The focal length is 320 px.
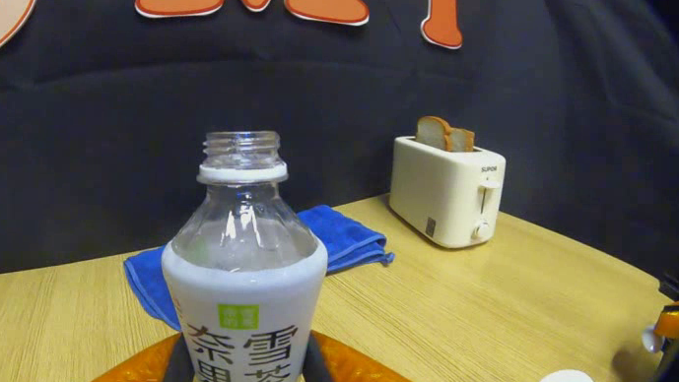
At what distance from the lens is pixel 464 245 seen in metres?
0.47

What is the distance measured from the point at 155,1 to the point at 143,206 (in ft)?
1.13

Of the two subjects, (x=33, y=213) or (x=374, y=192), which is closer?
(x=33, y=213)

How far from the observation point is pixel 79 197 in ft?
1.08

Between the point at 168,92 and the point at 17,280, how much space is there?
0.41 metres

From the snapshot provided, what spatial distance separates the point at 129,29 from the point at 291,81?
0.26 m

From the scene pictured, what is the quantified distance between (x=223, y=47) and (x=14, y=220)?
1.405 feet

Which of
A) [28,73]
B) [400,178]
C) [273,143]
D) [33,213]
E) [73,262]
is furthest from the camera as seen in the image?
[400,178]

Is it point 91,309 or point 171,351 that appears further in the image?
point 91,309

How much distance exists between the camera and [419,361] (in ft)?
0.79

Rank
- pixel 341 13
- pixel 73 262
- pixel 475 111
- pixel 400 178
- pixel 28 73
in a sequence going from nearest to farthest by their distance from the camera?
pixel 28 73 < pixel 73 262 < pixel 341 13 < pixel 400 178 < pixel 475 111

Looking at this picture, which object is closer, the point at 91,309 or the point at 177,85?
the point at 91,309

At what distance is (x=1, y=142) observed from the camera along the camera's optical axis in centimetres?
22.9

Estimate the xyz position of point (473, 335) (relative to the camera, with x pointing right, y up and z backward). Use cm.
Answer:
(14.8, -15.7, -27.0)

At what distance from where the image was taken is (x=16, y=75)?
0.22m

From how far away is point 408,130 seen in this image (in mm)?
668

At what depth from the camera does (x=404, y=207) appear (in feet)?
1.92

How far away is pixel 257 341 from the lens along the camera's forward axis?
9.0 cm

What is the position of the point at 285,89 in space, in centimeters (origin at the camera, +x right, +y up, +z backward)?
(-7.6, 18.1, -46.4)

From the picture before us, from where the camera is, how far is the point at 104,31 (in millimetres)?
279

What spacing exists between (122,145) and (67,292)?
0.822 feet

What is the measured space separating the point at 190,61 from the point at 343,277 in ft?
1.27

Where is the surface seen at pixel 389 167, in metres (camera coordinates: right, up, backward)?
(0.110, 0.056, -0.676)
